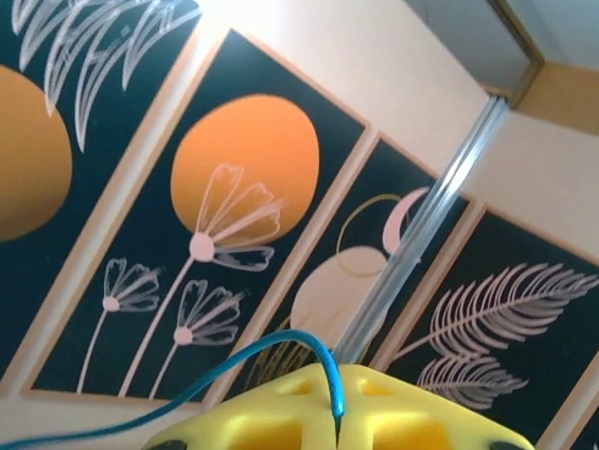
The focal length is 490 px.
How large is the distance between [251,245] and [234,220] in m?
0.063

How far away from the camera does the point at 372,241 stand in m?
0.996

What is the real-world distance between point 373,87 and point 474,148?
0.298m

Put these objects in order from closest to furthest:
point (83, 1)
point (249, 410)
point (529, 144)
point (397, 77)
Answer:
point (249, 410) → point (83, 1) → point (397, 77) → point (529, 144)

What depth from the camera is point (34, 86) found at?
22.81 inches

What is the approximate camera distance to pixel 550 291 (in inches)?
32.27

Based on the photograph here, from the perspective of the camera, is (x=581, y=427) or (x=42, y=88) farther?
(x=581, y=427)

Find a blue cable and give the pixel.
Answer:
(243, 352)

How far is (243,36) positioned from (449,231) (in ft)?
1.899

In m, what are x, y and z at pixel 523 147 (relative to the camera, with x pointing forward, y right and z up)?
(0.929, 0.445, 0.154)

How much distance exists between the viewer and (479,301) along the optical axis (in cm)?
90.7

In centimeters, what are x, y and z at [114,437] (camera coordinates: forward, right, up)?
(86.9, -32.3, -37.1)

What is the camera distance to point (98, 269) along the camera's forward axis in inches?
28.35

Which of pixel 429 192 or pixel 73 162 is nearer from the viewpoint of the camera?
pixel 73 162

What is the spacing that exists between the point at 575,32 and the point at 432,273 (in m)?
2.184

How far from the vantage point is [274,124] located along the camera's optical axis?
763 mm

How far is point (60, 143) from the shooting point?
62.1cm

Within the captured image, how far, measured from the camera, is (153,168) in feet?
2.280
